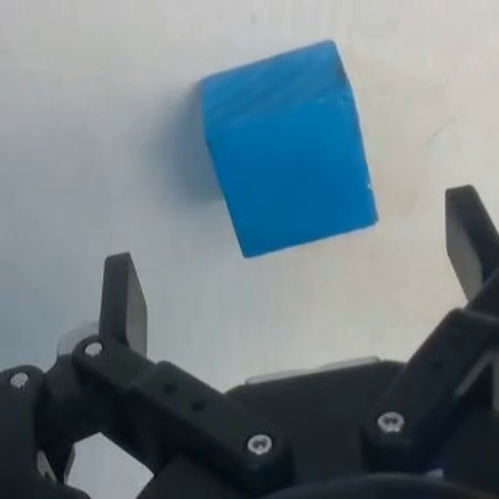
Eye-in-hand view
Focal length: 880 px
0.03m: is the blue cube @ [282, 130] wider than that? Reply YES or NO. YES
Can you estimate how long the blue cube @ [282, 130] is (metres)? It comes to about 0.067m.
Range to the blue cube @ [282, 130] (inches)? Roughly 11.2in from the viewpoint.
